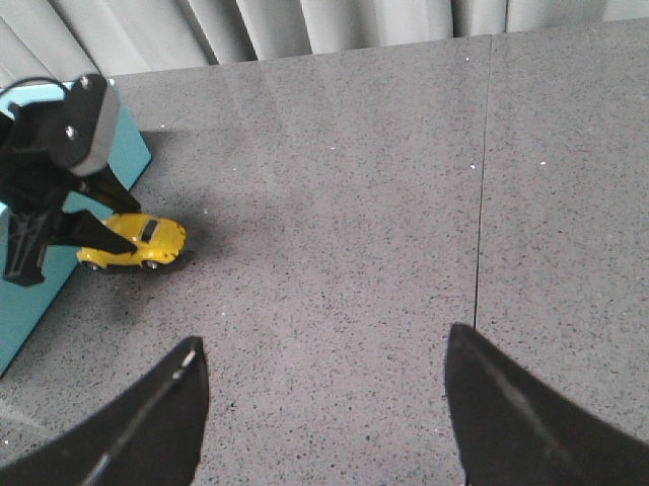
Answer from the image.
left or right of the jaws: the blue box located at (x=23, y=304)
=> left
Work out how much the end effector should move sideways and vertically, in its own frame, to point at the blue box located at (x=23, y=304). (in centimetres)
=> 26.8 left / 14.6 down
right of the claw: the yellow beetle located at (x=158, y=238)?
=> No
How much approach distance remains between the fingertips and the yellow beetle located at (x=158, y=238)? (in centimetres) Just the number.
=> 31.3
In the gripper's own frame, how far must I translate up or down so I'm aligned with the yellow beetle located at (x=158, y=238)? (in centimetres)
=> 9.0 down
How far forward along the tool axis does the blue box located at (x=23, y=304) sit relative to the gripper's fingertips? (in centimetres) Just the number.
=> 29.4
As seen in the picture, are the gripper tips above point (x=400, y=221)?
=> No
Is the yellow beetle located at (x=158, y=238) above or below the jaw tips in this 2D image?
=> Above
